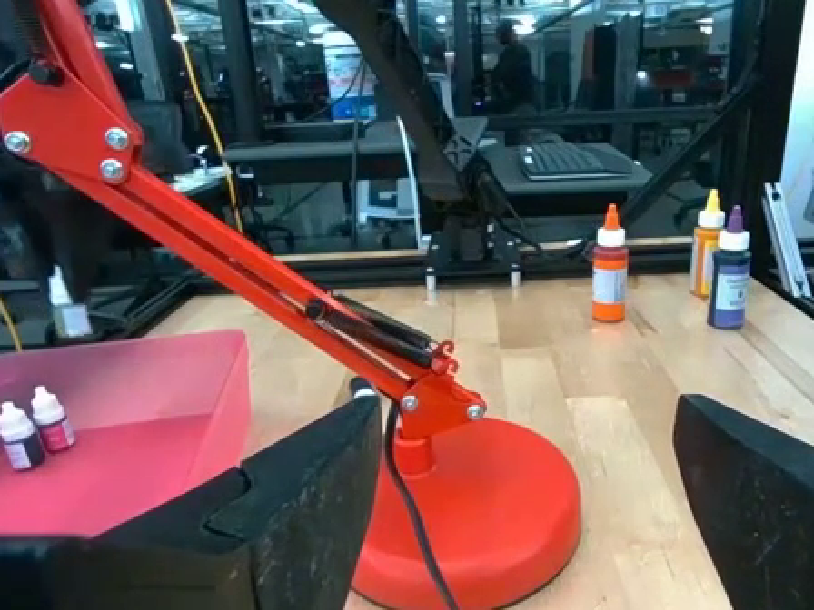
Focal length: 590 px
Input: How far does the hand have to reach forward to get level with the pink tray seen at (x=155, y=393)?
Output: Along where the gripper points, the separation between its tips and the pink tray is 31.7 centimetres.
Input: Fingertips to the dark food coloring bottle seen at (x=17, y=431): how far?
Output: From the fingertips, the distance to the dark food coloring bottle seen at (x=17, y=431) comes to 44.1 centimetres.
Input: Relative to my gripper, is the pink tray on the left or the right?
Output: In the photo, the pink tray is found to the left of the gripper.
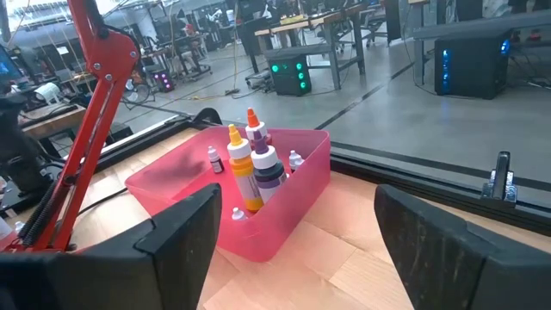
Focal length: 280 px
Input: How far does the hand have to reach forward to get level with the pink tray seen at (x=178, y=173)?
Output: Along where the gripper points, the separation between its tips and the pink tray is 34.1 centimetres.
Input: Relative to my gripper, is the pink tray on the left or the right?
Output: In the photo, the pink tray is found to the left of the gripper.
